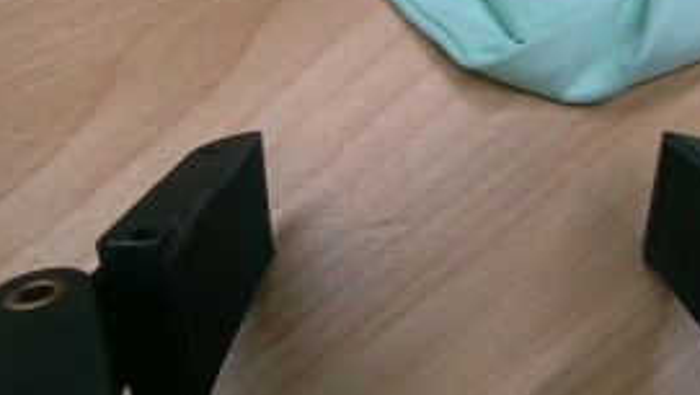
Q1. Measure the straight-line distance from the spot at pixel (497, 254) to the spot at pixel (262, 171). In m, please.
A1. 0.044 m.

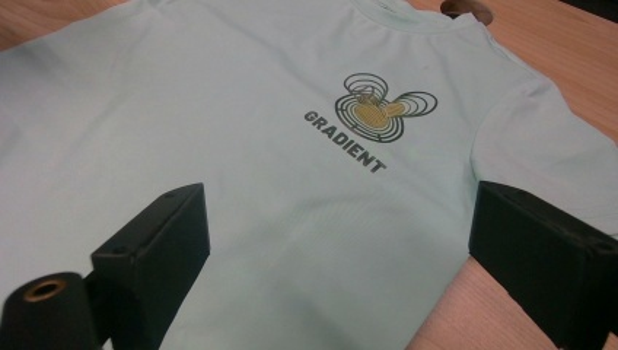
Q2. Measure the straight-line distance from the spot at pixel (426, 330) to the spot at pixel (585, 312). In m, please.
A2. 0.104 m.

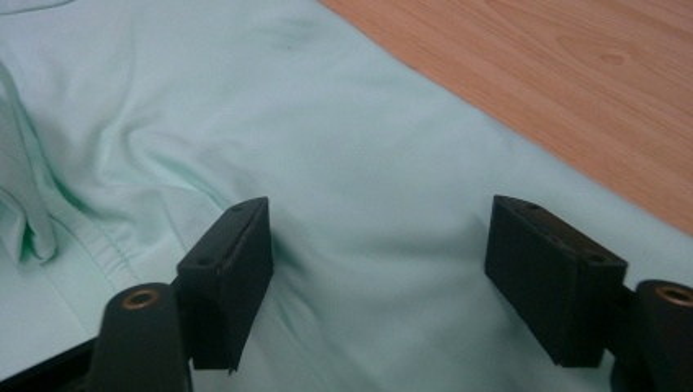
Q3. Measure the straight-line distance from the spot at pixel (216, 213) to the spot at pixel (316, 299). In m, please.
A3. 0.037 m.

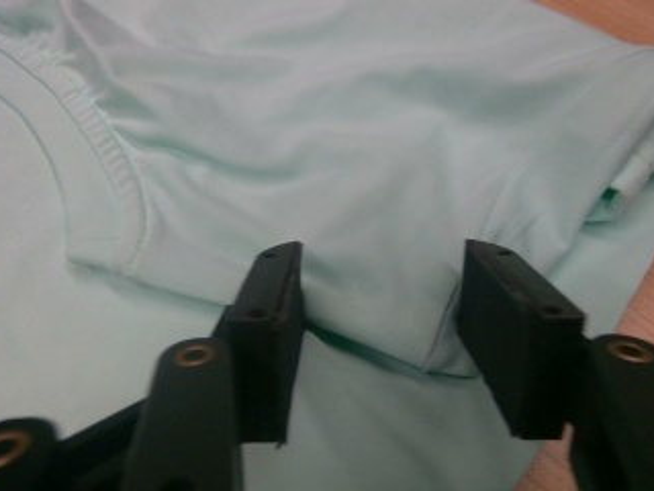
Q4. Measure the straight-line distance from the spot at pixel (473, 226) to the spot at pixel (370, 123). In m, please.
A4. 0.043 m.

